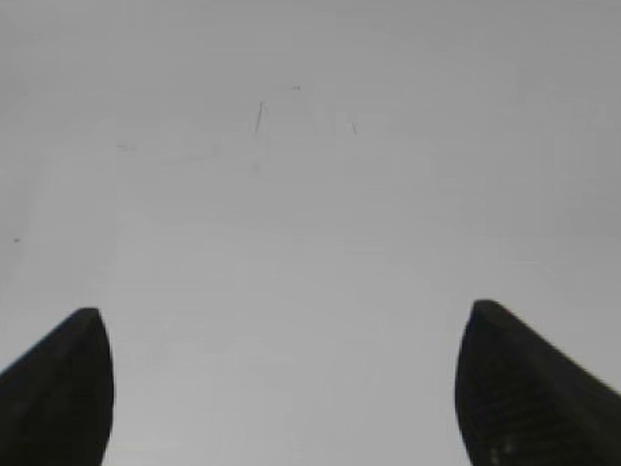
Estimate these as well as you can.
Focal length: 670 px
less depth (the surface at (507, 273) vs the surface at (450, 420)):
The surface at (450, 420).
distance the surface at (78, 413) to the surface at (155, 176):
34 cm.
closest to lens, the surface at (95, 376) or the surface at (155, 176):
The surface at (95, 376).
